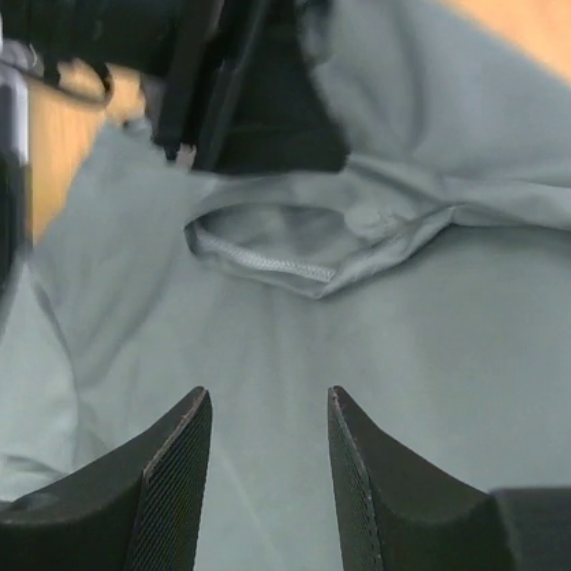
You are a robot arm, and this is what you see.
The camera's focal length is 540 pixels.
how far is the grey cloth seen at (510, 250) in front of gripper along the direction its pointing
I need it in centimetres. 10.1
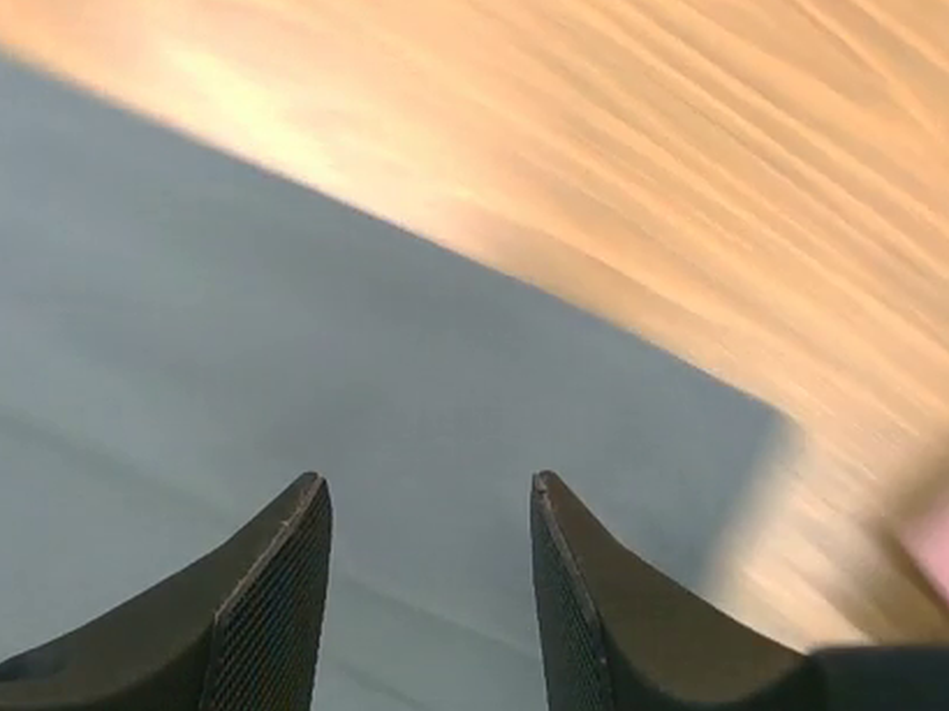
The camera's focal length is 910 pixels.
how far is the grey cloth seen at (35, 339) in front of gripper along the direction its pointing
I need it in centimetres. 10.7
